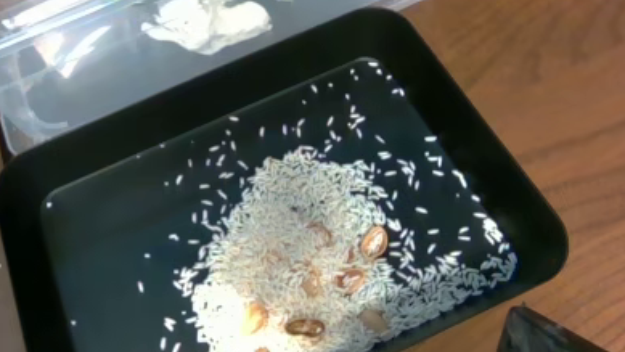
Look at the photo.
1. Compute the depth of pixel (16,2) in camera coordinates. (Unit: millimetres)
Around 344 millimetres
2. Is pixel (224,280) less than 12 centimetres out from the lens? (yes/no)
No
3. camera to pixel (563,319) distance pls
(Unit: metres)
Around 0.291 metres
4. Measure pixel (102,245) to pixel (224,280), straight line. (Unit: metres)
Around 0.079 metres
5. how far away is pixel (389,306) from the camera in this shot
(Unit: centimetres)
Around 29.1 centimetres
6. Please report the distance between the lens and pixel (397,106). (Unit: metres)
Around 0.340 metres
